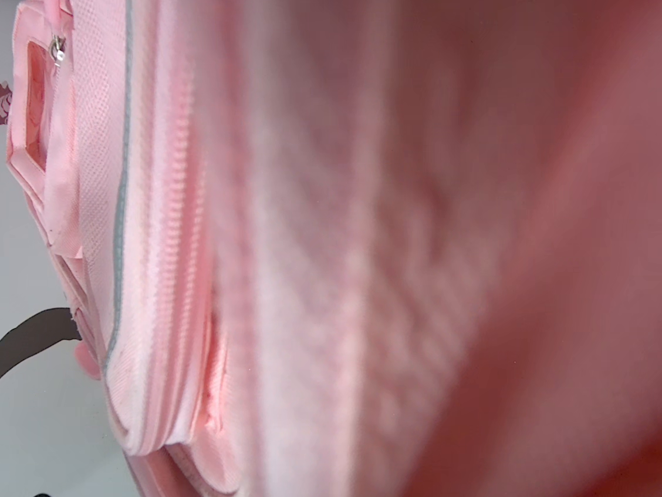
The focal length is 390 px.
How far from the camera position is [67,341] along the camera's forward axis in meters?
0.656

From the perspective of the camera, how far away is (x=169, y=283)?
0.317ft

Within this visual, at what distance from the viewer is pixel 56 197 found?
218 mm

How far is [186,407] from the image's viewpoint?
11.0 centimetres

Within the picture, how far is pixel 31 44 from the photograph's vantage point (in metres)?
0.238

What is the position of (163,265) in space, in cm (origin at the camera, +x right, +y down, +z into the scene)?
(-3.9, 0.4, 9.6)

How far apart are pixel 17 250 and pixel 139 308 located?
2.222 feet

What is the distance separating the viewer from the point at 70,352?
2.154 feet

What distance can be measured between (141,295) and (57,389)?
2.262 feet

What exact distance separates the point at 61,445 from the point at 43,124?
588 mm

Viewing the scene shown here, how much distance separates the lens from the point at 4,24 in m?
0.657

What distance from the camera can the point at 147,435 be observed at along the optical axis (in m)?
0.114

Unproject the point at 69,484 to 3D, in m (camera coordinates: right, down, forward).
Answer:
(-0.419, 0.355, 0.634)

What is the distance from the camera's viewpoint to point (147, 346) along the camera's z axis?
106 millimetres

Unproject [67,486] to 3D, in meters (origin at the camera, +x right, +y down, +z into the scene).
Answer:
(-0.420, 0.356, 0.631)

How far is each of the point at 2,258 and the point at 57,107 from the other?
0.534m
